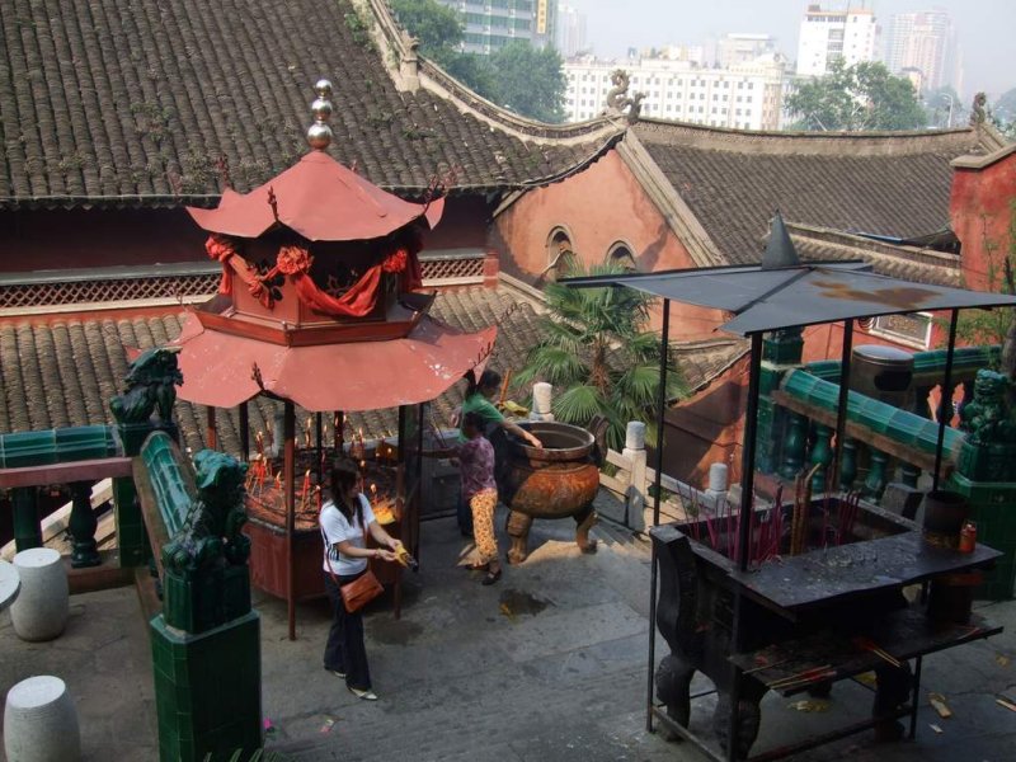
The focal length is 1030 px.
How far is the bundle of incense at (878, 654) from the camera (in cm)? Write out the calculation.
Opposite edges: (856, 639), (901, 665)
Physical size ~ 26.3 cm
Size in the image = sqrt((901 - 856)**2 + (665 - 639)**2) = 52 px
Distance = focal length * physical size / size in the image = 1030 * 26.3 / 52 = 520.9 cm
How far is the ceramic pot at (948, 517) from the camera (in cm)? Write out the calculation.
Opposite edges: (945, 489), (945, 538)
Physical size ~ 26.5 cm
Size in the image = 538 - 489 = 49 px
Distance = focal length * physical size / size in the image = 1030 * 26.5 / 49 = 557.0 cm
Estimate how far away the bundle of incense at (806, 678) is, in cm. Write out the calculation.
Opposite edges: (769, 687), (836, 671)
Physical size ~ 33.2 cm
Size in the image = sqrt((836 - 769)**2 + (687 - 671)**2) = 69 px
Distance = focal length * physical size / size in the image = 1030 * 33.2 / 69 = 495.6 cm
